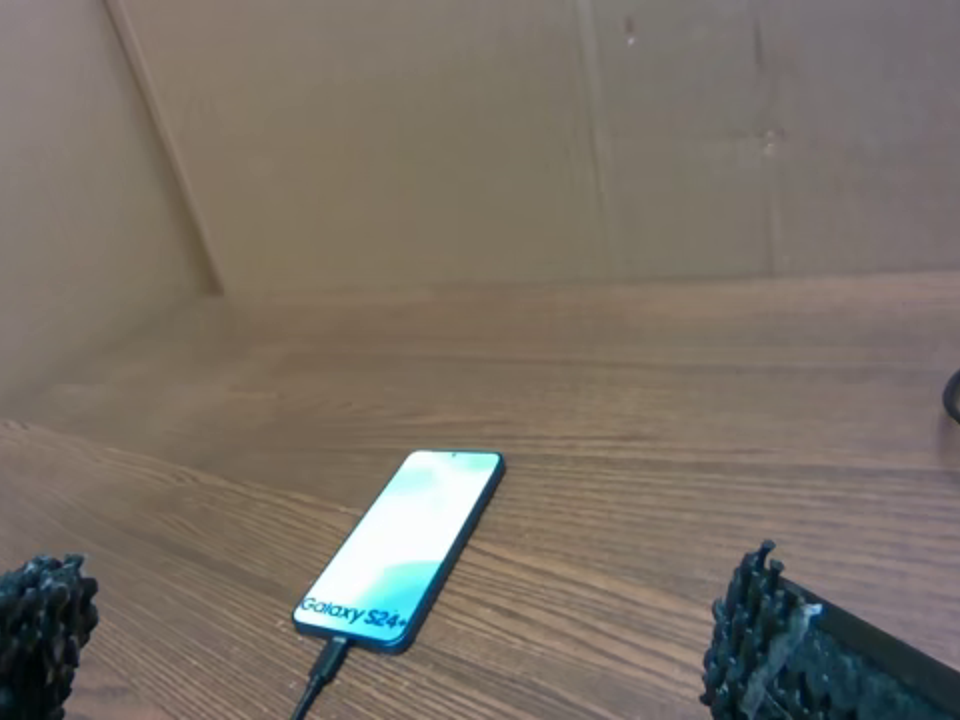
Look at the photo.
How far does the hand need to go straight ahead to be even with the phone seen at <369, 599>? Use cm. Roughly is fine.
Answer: 19
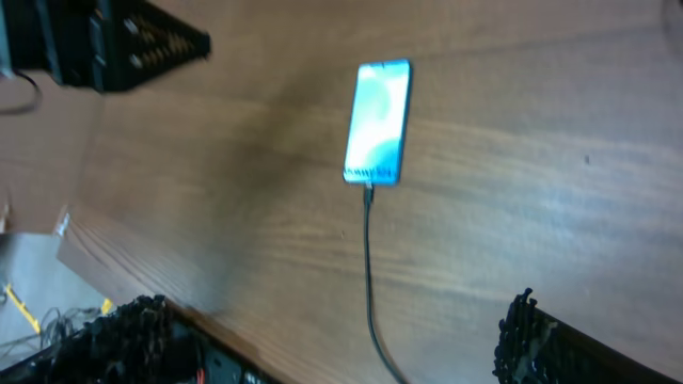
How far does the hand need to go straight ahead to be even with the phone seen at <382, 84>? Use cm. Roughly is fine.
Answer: 39
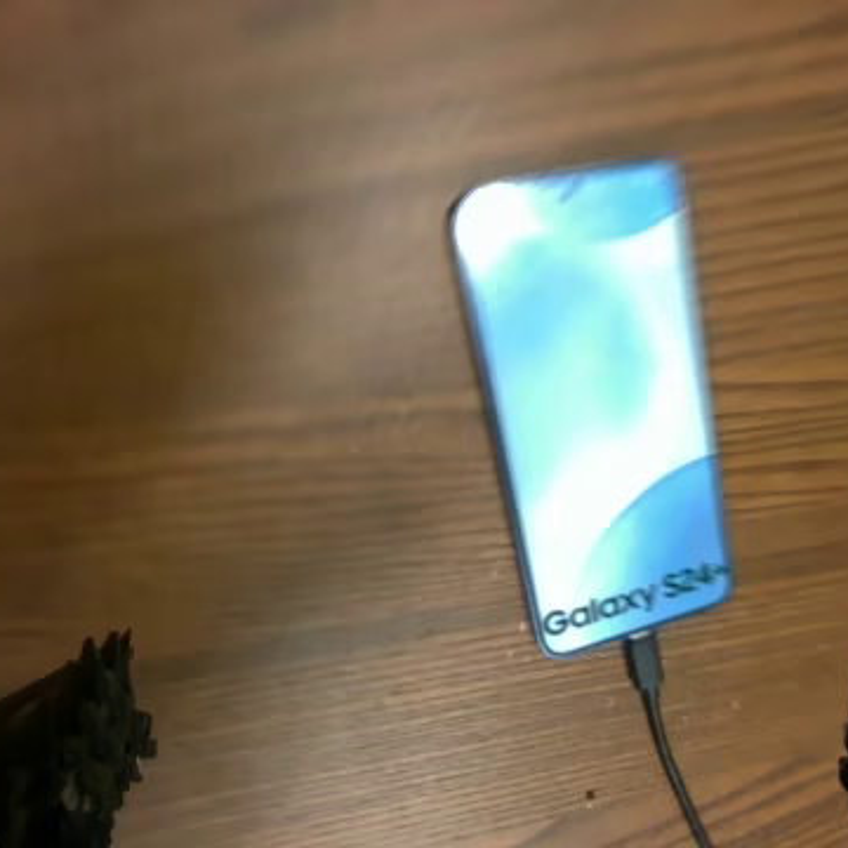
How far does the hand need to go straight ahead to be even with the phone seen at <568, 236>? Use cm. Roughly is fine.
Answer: 17
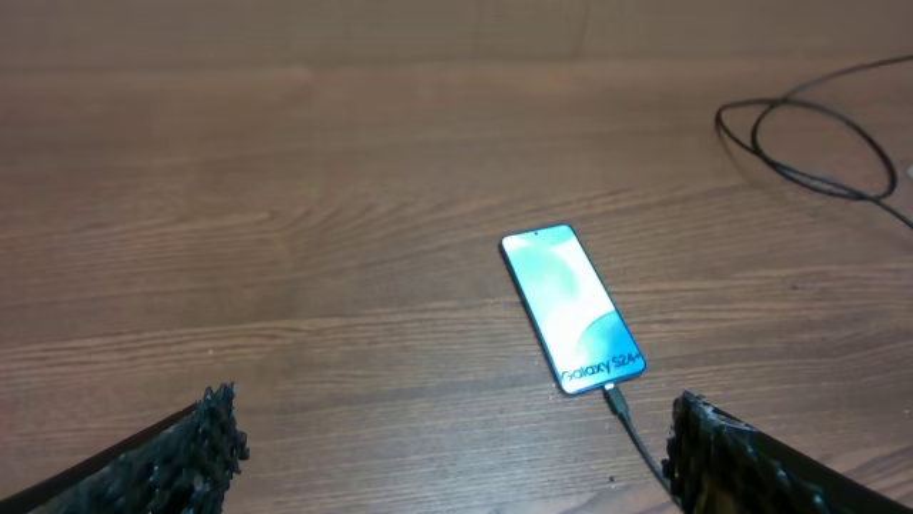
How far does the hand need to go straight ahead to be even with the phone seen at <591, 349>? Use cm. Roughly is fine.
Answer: 24
